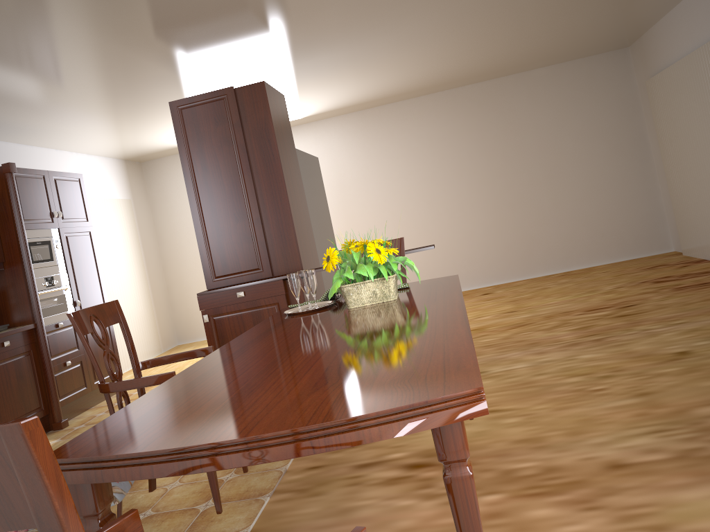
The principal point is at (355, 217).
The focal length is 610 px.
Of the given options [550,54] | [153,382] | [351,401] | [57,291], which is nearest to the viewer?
[351,401]

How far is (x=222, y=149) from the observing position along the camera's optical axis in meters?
4.42

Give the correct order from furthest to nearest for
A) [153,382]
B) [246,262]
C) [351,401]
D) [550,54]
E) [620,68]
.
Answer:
[620,68]
[550,54]
[246,262]
[153,382]
[351,401]

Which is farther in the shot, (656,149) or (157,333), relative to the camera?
(157,333)

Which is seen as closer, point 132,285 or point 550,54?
point 550,54

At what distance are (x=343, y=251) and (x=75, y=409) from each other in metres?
3.74

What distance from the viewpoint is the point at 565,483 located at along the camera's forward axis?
2156 millimetres

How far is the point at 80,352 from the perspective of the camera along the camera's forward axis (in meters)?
5.08

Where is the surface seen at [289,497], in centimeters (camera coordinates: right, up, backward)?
(-27, -116, -252)

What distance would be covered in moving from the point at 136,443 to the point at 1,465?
579mm

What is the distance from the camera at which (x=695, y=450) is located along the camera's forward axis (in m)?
2.19

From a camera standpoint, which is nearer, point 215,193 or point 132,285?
point 215,193

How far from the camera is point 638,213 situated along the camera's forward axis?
722 cm

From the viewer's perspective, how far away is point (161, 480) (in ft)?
9.89

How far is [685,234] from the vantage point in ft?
21.4

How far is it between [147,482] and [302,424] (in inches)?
99.7

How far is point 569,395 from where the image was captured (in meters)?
3.03

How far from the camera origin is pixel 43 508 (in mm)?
448

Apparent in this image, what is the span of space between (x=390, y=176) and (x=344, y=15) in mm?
3625

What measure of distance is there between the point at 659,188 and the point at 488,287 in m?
2.30

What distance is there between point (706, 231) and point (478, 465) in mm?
4662

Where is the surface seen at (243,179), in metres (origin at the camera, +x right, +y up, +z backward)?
(-0.81, 0.27, -4.41)

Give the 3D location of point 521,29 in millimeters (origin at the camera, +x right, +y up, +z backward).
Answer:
(1472, 1665, -5434)
